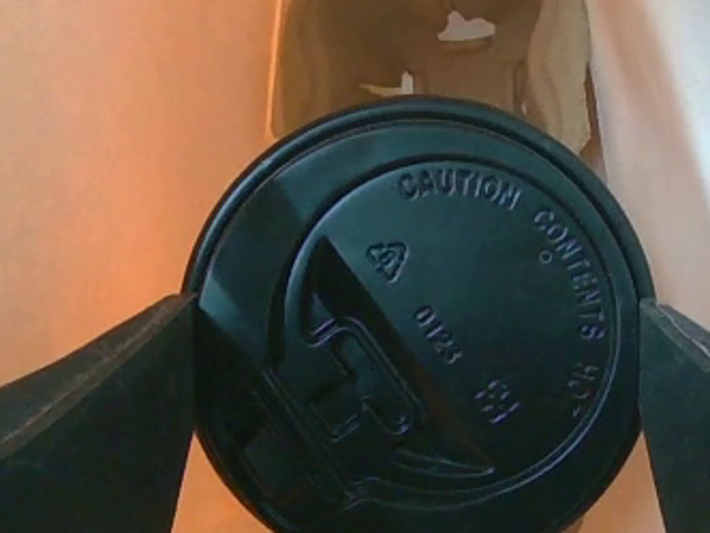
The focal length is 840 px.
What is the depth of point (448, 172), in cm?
13.9
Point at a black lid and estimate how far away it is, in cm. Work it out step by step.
Pixel: (418, 281)
Edges: (197, 358), (636, 319)
Size in the image = sqrt((636 - 197)^2 + (358 - 319)^2) = 441 px
Actual size ≈ 7.3 cm
Distance = focal length * actual size / size in the image = 840 * 7.3 / 441 = 13.9 cm
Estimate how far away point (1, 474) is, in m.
0.08
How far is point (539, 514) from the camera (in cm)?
14.2
